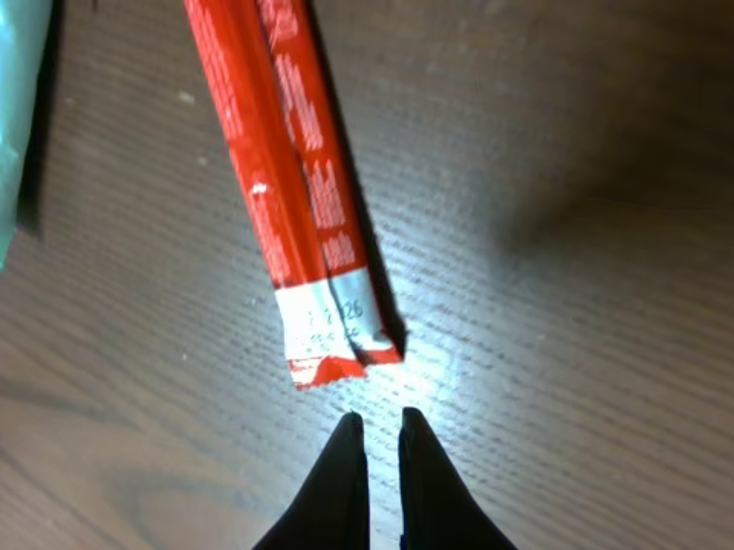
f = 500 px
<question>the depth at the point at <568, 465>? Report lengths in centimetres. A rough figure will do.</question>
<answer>14 centimeters</answer>
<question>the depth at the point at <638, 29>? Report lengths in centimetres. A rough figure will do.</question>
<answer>10 centimeters</answer>
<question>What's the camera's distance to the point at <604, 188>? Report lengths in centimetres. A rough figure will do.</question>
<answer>11 centimeters</answer>
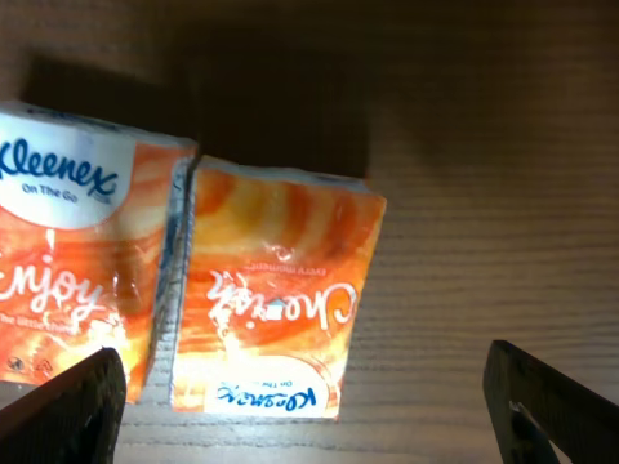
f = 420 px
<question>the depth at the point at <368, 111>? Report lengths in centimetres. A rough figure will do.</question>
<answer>13 centimeters</answer>
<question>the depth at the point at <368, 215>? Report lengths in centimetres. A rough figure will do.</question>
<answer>11 centimeters</answer>
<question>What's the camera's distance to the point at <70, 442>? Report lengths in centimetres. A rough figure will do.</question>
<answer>8 centimeters</answer>
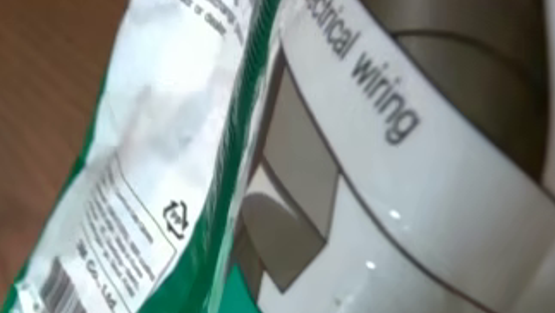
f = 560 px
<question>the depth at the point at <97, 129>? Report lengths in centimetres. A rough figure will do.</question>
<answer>16 centimeters</answer>
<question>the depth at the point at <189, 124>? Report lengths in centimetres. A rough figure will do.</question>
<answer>14 centimeters</answer>
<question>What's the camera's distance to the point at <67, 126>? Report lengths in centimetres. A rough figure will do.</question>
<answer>18 centimeters</answer>
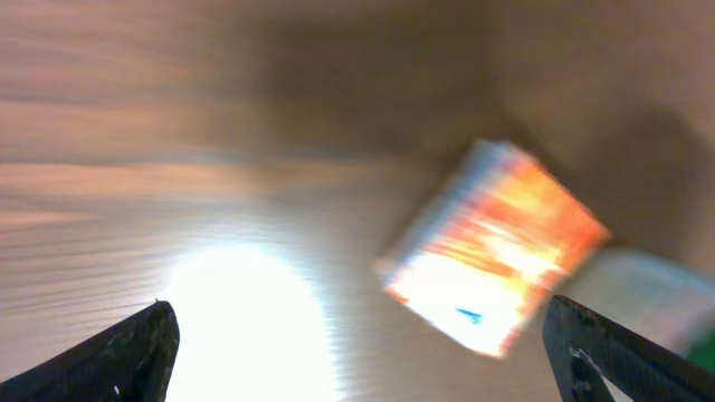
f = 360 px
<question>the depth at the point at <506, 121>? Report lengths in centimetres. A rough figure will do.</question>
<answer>17 centimeters</answer>
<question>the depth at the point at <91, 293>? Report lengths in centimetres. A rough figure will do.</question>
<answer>17 centimeters</answer>
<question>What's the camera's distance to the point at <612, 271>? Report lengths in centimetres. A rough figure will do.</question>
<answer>17 centimeters</answer>
